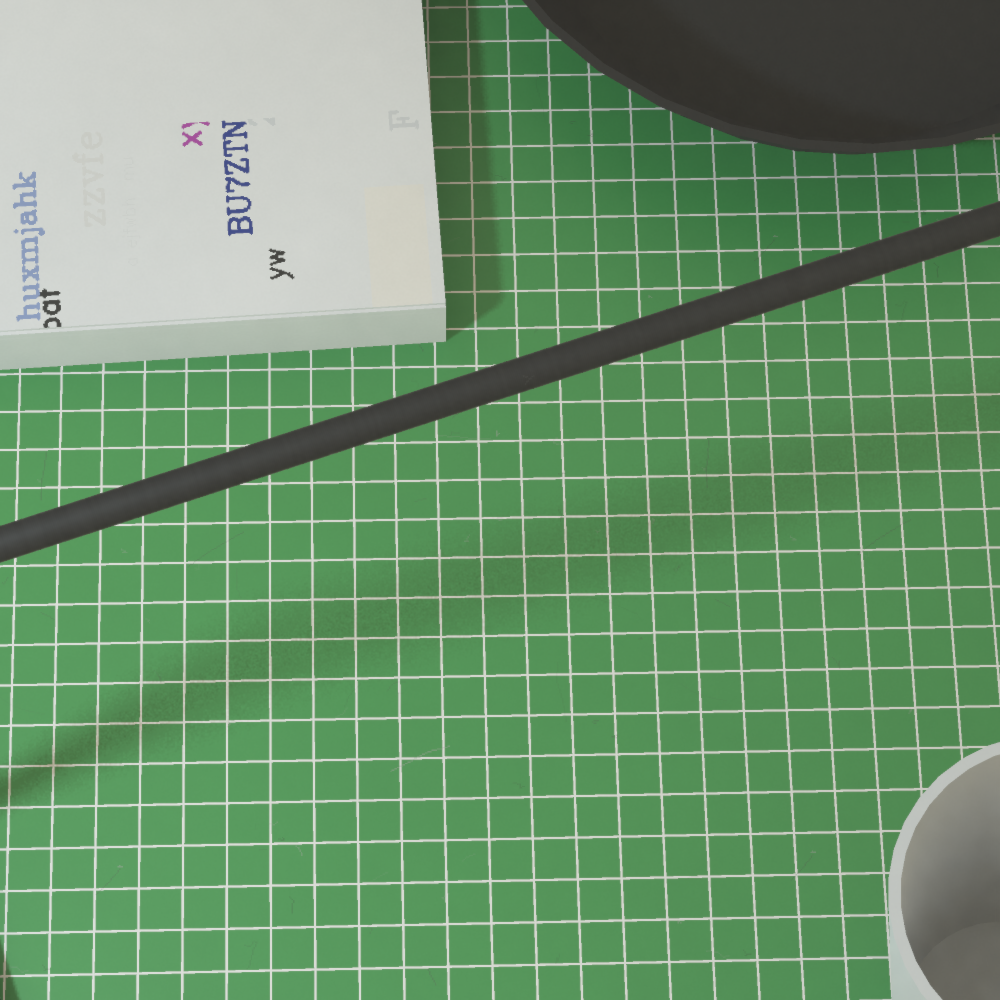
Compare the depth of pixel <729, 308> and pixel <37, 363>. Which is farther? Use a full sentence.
Of pixel <729, 308> and pixel <37, 363>, the more remote from the camera is pixel <37, 363>.

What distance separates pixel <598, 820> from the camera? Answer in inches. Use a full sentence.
The z-distance from the camera to pixel <598, 820> is 41.4 inches.

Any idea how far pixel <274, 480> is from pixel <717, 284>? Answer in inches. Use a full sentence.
Pixel <717, 284> lies at a distance from pixel <274, 480> of about 5.6 inches.

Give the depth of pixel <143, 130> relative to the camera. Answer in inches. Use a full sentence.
Pixel <143, 130> sits 43.7 inches from the camera.

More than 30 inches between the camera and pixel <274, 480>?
yes

